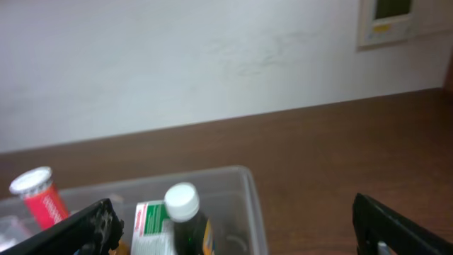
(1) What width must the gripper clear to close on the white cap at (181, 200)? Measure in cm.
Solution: approximately 3.1cm
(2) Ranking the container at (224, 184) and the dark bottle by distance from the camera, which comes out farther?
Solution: the container
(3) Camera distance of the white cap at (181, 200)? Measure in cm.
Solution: approximately 21.0cm
